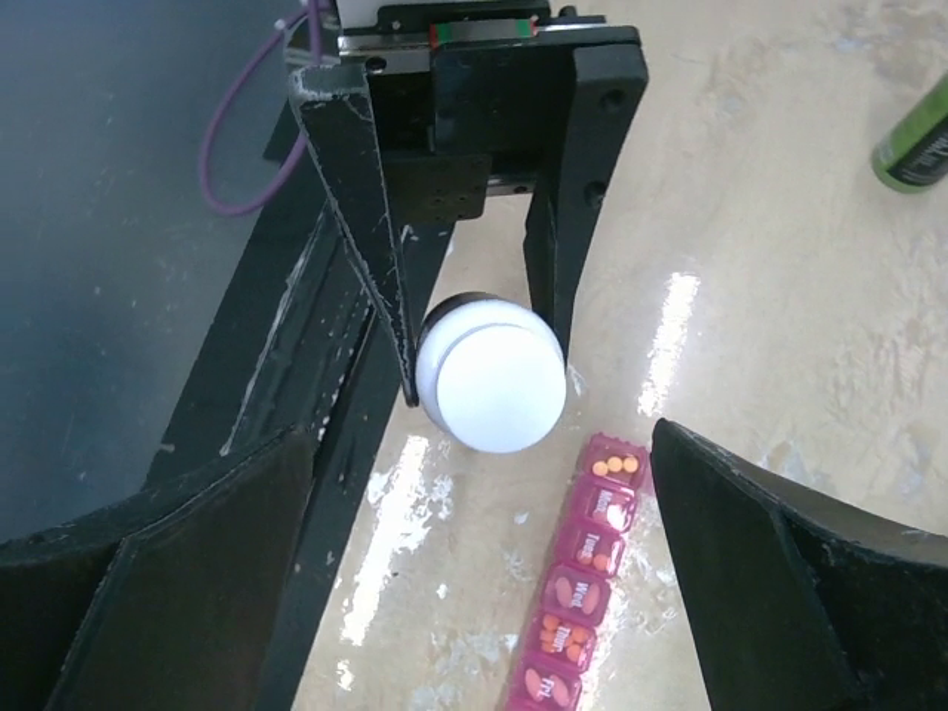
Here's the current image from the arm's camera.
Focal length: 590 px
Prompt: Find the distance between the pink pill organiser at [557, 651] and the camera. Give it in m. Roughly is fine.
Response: 0.35 metres

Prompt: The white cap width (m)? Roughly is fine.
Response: 0.05 metres

